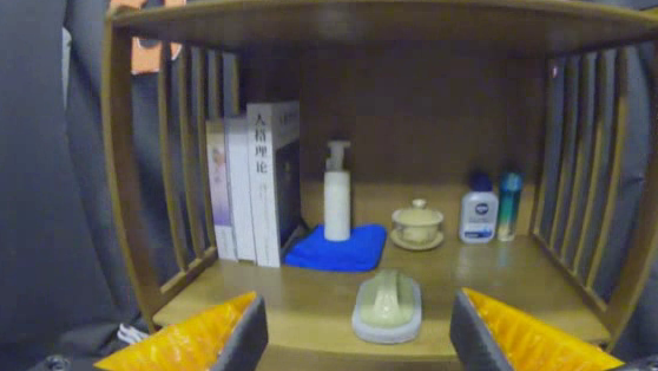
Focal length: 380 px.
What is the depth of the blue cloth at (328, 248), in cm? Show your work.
Physical span ≈ 13.9 cm
Edge pixels: (291, 248), (382, 248)
Apparent span = 382 - 291 = 91 px
Distance from the camera = focal length × physical span / apparent span = 380 × 13.9 / 91 = 58.0 cm
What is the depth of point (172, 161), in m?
0.448
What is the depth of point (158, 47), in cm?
90.9
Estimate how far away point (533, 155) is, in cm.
61.1
